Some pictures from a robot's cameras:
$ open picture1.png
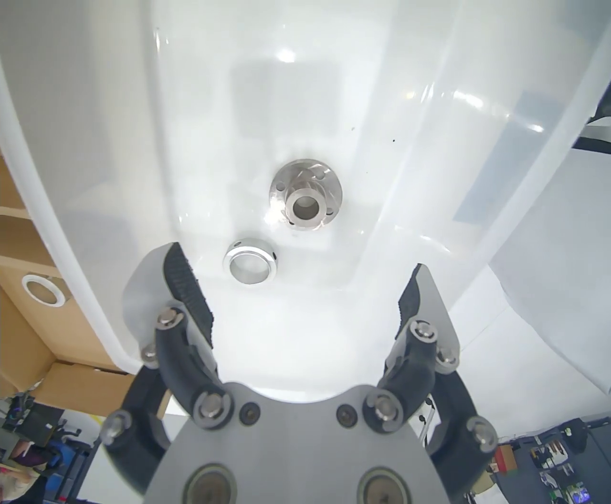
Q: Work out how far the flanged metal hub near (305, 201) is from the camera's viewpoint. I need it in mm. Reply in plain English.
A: It's 162 millimetres away.
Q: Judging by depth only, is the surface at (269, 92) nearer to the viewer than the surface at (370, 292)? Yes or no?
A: yes
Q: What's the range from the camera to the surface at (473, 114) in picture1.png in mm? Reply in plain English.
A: Roughly 144 millimetres from the viewpoint.
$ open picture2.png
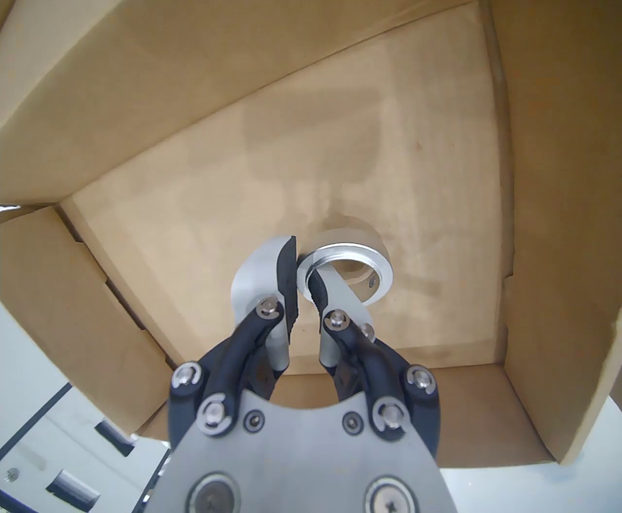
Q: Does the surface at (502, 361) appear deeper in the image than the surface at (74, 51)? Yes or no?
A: yes
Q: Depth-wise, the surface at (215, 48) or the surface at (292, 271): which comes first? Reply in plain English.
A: Closer: the surface at (215, 48)
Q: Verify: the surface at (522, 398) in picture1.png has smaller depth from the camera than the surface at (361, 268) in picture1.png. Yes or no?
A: no
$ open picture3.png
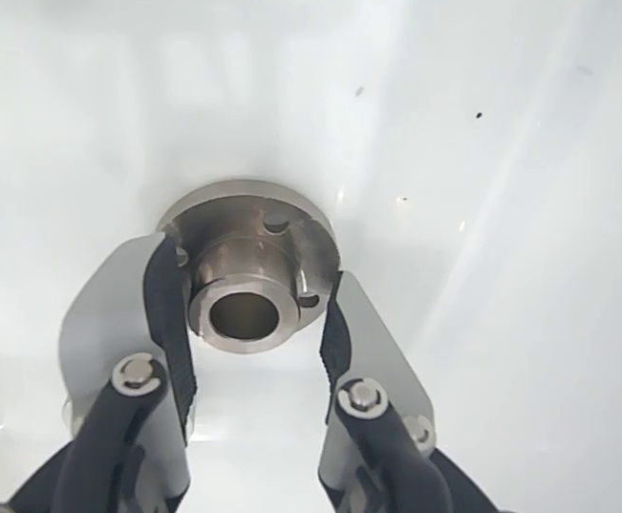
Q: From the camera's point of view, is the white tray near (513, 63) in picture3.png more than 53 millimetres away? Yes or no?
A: yes
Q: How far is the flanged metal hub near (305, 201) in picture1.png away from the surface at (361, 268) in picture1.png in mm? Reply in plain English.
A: My estimate is 100 millimetres.
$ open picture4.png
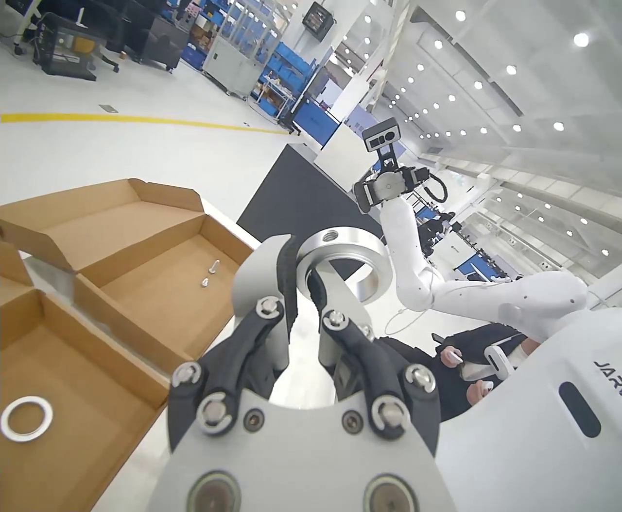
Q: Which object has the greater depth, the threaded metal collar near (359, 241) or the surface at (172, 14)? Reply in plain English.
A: My answer is the surface at (172, 14).
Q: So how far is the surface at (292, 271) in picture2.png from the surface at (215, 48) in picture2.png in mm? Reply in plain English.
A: Somewhere around 95 millimetres.
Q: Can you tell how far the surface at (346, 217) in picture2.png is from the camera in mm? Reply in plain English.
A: It's about 131 millimetres away.
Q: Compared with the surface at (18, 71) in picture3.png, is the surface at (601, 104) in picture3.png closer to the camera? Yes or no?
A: no
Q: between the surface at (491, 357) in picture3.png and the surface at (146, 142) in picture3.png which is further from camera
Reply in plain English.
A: Looks like the surface at (491, 357) in picture3.png.
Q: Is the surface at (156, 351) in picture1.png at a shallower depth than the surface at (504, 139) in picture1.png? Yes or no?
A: yes
